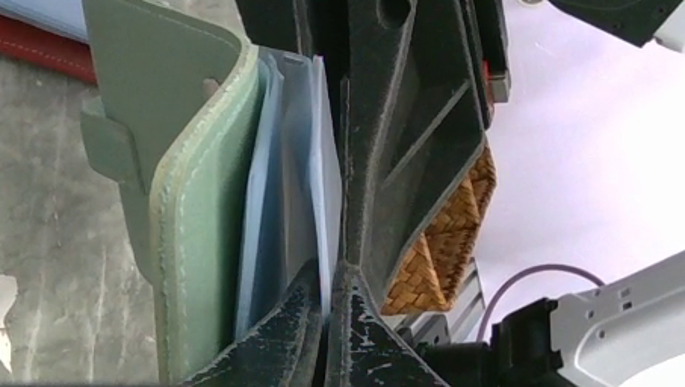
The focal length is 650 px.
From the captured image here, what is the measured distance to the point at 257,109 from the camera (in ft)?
0.407

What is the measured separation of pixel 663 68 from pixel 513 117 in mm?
174

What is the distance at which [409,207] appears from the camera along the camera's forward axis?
0.190 m

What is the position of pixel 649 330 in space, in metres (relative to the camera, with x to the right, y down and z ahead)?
(0.204, 0.091, 0.425)

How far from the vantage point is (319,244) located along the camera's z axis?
0.133 m

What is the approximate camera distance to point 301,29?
0.549ft

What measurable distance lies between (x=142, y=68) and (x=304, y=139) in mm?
56

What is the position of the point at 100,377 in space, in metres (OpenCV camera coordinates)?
(-0.098, 0.074, 0.265)

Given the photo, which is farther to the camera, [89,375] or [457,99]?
[89,375]

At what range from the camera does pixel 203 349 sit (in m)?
0.118

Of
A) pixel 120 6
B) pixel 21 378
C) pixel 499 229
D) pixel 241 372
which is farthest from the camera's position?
pixel 499 229

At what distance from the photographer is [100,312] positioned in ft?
0.890

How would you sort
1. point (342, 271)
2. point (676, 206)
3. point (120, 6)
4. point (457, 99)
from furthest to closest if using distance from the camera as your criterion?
point (676, 206), point (457, 99), point (120, 6), point (342, 271)

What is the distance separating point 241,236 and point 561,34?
0.719 metres

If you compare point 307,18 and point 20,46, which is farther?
point 20,46

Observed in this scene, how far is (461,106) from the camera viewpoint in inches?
7.86

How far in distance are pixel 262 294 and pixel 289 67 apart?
0.151 feet

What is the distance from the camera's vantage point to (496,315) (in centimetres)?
84.2

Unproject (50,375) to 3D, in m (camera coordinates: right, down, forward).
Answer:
(-0.108, 0.068, 0.245)

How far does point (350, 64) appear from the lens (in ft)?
0.549

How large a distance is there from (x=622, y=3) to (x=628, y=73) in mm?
556

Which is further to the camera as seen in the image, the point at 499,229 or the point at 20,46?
the point at 499,229

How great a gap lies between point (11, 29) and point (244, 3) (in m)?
0.125
